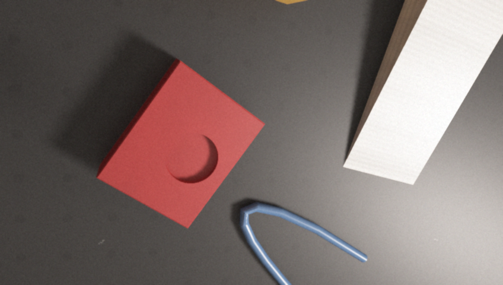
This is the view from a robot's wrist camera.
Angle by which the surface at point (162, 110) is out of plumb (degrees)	90 degrees
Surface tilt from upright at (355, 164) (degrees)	79 degrees
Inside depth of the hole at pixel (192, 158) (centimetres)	0.3 cm
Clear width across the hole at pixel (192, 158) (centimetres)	2.4 cm
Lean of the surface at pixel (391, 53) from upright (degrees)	0 degrees
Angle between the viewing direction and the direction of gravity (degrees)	22 degrees
